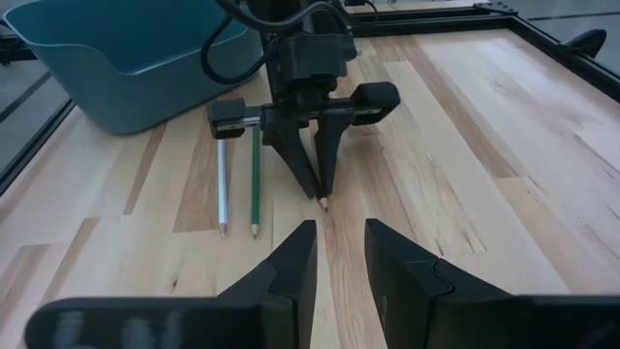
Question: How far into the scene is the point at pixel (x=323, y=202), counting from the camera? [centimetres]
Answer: 29.9 centimetres.

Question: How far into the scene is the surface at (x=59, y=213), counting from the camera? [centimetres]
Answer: 29.9 centimetres.

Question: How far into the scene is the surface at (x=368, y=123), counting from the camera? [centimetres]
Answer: 35.6 centimetres.

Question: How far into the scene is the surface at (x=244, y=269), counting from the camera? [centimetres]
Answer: 25.3 centimetres.

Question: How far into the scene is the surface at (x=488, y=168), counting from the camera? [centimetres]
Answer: 32.9 centimetres.

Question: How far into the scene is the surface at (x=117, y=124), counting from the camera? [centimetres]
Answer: 36.5 centimetres.

